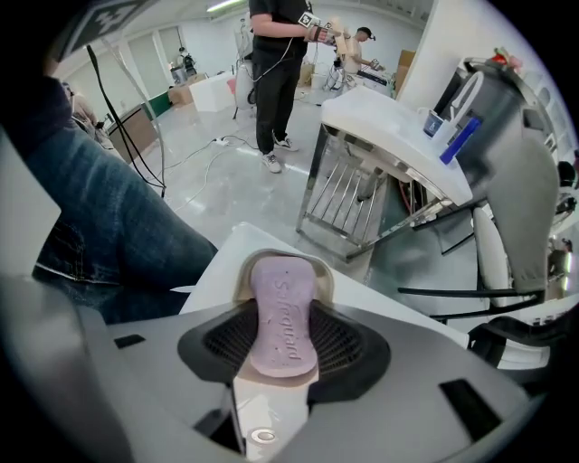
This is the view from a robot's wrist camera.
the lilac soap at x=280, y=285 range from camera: 9.7 cm
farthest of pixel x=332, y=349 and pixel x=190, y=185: pixel x=190, y=185
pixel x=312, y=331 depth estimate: 9.4 cm
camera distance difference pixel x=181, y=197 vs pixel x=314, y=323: 91.6 cm
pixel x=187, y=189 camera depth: 103.7 cm
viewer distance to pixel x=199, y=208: 97.9 cm
